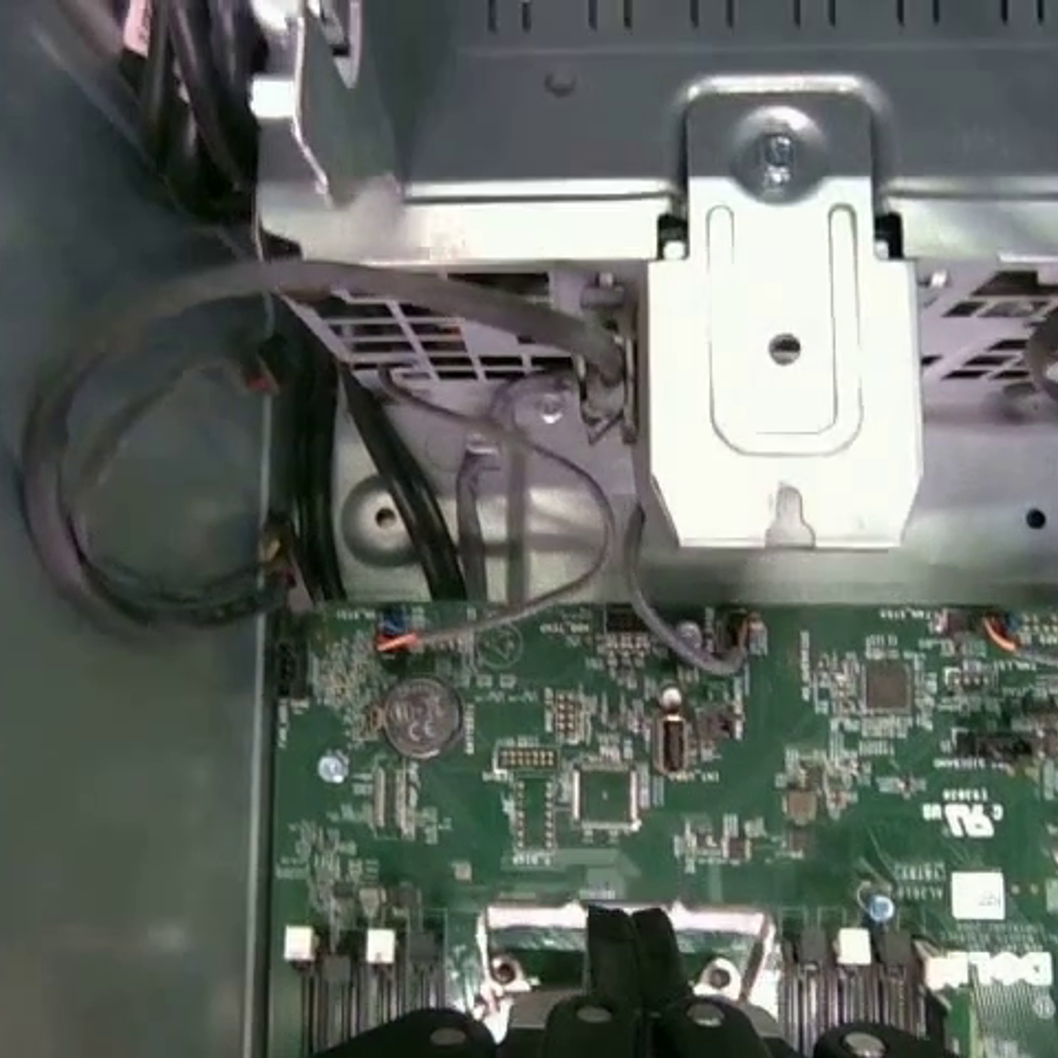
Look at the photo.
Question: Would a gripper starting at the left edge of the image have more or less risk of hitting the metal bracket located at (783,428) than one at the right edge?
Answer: Less

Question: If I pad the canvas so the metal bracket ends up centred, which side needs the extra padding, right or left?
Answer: Right

